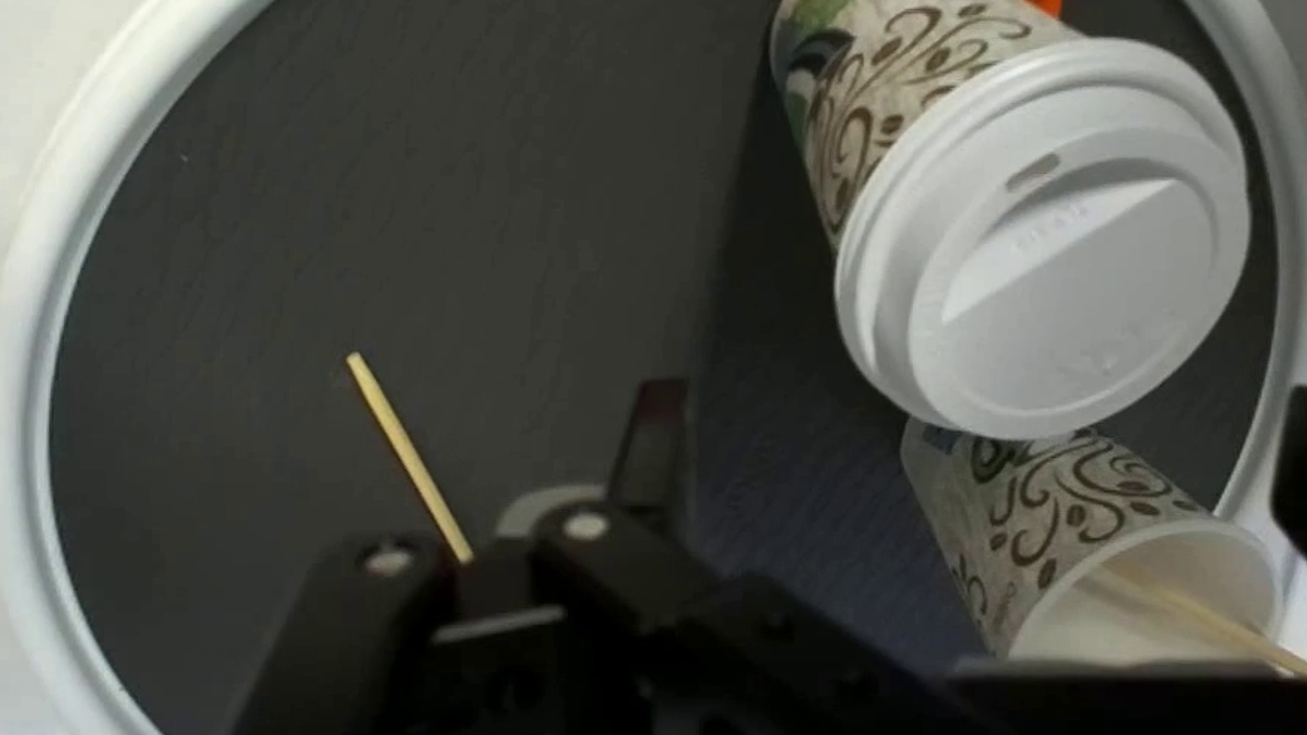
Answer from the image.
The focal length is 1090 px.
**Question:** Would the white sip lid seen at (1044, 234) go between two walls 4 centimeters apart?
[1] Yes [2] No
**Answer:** 2

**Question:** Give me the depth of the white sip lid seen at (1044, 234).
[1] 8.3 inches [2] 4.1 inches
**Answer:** 1

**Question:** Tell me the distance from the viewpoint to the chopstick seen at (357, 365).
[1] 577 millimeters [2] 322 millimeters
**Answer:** 2

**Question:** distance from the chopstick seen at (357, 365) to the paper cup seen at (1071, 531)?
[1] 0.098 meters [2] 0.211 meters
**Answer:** 2

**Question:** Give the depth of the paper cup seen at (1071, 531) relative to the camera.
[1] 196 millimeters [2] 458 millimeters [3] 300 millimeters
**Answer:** 3

